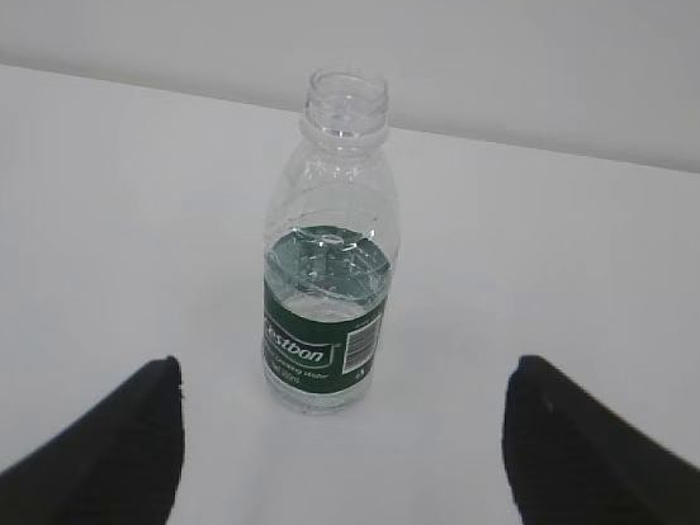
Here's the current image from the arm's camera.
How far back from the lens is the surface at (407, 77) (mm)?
Estimated at 518 mm.
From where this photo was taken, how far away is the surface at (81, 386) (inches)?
The depth is 12.6 in.
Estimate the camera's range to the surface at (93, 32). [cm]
About 52.7 cm from the camera.
